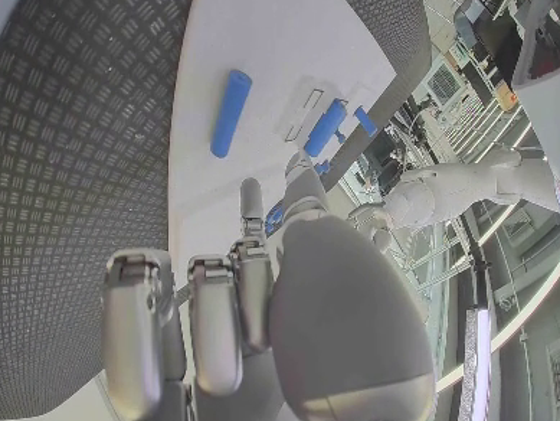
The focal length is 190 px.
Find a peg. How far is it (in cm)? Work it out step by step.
Location: (231, 111)
Endpoints: (218, 156), (241, 72)
Span in the image = sqrt((241 - 218)^2 + (156 - 72)^2) = 87 px
Real span: about 4.9 cm
Depth = focal length * real span / span in the image = 190 * 4.9 / 87 = 10.7 cm
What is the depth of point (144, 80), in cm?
6.7
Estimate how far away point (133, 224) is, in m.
0.129
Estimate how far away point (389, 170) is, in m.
1.677
